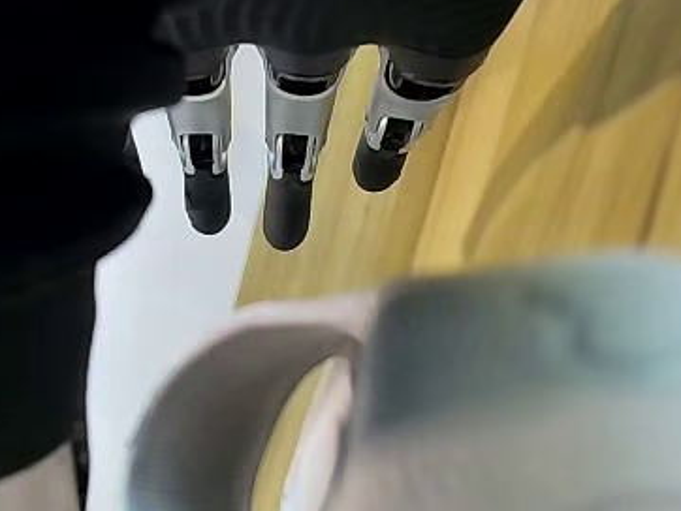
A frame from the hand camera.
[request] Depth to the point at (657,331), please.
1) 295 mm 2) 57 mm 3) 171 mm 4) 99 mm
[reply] 4
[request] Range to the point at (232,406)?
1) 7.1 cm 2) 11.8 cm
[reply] 2
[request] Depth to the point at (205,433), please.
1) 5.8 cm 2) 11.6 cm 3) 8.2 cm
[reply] 2
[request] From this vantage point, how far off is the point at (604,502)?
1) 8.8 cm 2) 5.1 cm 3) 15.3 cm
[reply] 1
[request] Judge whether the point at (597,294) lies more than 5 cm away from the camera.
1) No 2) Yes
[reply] 2
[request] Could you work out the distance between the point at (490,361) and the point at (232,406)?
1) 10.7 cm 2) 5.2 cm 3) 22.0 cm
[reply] 2
